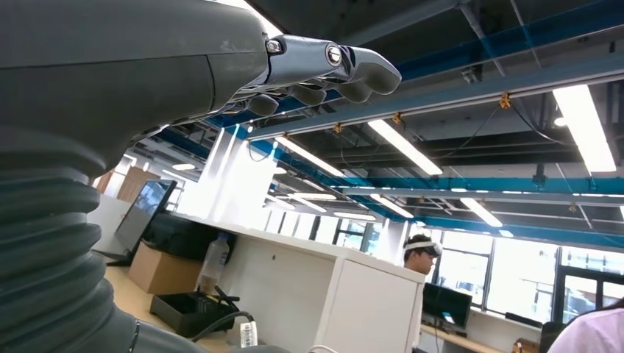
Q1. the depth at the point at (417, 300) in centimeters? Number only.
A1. 53

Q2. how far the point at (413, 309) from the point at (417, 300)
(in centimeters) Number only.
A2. 2

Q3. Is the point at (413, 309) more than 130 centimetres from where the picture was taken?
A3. No

